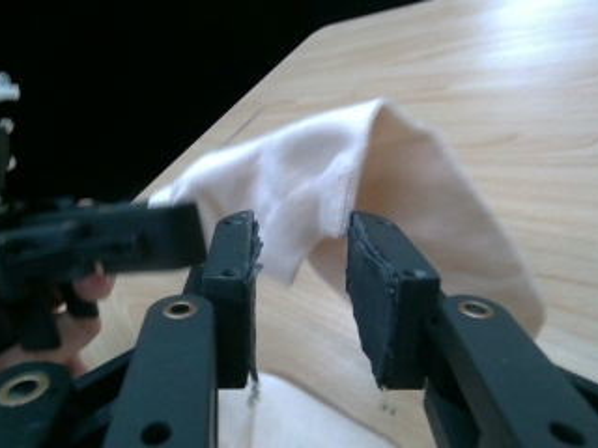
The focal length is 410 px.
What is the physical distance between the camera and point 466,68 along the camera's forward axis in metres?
0.34

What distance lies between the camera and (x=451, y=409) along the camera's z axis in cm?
6.6

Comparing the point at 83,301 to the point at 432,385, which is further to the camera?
the point at 83,301

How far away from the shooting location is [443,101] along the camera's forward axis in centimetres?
32.1

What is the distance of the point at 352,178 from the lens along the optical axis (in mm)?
97

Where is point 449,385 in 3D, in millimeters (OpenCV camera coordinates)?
(24, 26, 68)

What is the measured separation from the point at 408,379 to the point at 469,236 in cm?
5.6

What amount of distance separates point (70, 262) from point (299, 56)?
498 millimetres

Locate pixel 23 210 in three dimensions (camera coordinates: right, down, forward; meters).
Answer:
(-0.123, -0.006, 0.172)

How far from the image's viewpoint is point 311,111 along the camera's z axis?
42.1cm

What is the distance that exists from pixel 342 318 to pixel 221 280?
161mm

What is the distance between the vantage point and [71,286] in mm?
171

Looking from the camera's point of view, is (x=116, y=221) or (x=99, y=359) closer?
(x=116, y=221)

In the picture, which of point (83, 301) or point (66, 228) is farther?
point (83, 301)

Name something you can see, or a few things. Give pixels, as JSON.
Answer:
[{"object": "sock", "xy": [398, 178]}]

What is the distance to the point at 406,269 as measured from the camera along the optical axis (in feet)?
0.24

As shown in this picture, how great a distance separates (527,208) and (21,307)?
23.6 centimetres

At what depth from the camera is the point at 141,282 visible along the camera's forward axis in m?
0.34
